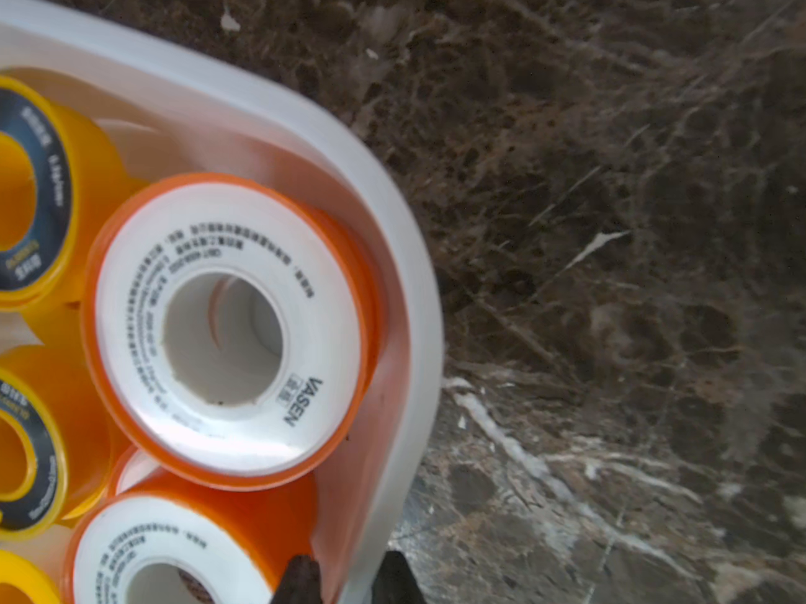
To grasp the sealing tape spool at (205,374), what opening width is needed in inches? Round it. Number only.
3

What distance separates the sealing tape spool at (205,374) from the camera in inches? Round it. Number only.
4

